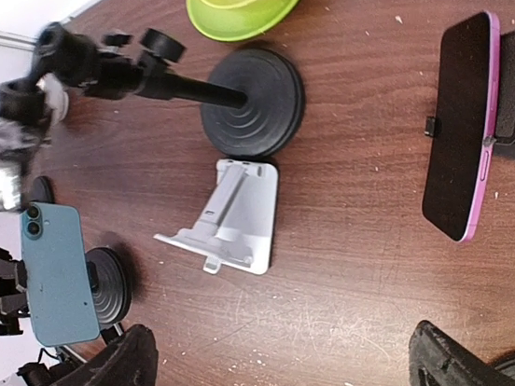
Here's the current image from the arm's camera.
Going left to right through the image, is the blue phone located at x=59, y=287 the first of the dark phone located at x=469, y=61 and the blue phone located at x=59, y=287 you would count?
yes

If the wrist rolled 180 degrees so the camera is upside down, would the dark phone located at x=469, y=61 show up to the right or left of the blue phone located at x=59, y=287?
left

